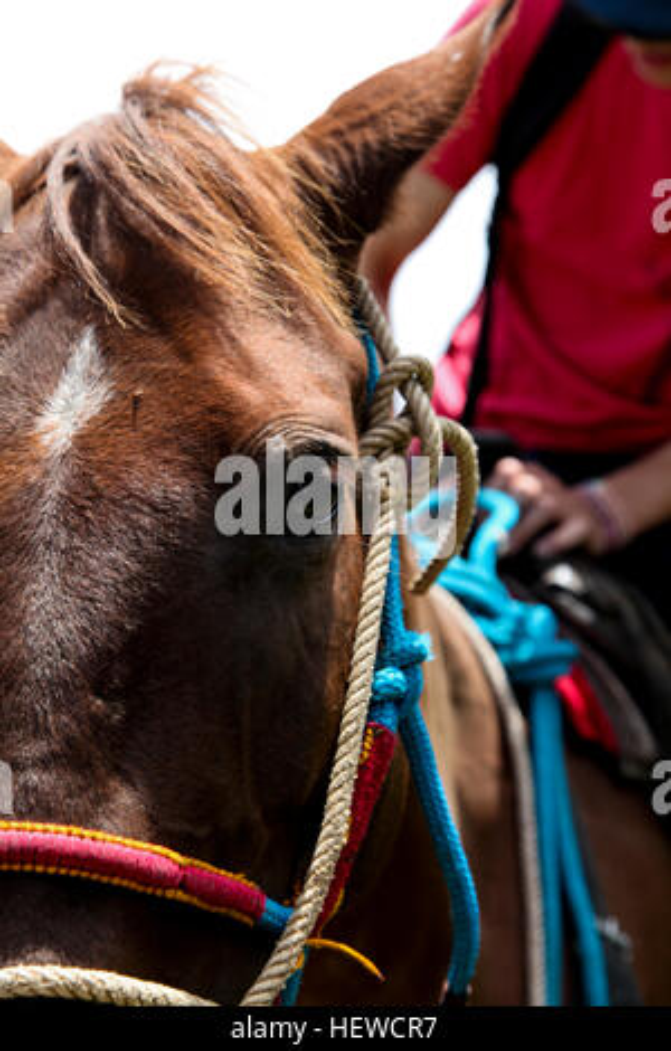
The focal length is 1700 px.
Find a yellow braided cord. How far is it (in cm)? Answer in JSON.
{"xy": [347, 953], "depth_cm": 90.1}
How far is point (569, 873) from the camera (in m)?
1.085
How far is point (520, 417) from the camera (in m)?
1.378
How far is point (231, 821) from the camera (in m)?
0.798
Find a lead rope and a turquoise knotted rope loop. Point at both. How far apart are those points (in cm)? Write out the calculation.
Lead rope: at (370, 609), depth ≈ 85.4 cm
Turquoise knotted rope loop: at (546, 732), depth ≈ 112.0 cm
Gap across the image ≈ 15.4 cm
Depth gap = 112.0 − 85.4 = 26.6 cm
Total distance = √(gap across the image² + depth gap²) = √(15.4² + 26.6²) = 30.7 cm
